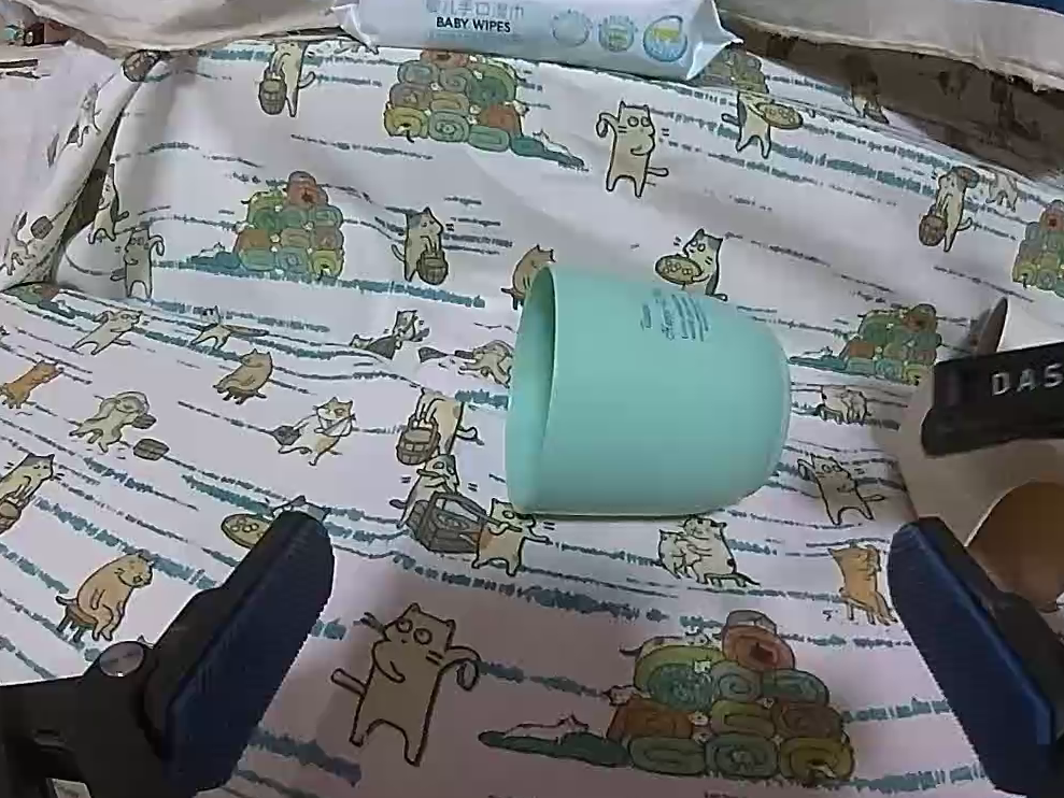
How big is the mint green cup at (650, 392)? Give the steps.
True span ≈ 8.3 cm
Edge pixels: (635, 517), (664, 282)
Apparent span = √((664 − 635)² + (517 − 282)²) = 237 px
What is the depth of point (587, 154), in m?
0.352
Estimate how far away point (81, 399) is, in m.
0.237
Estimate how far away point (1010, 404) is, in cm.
16.4
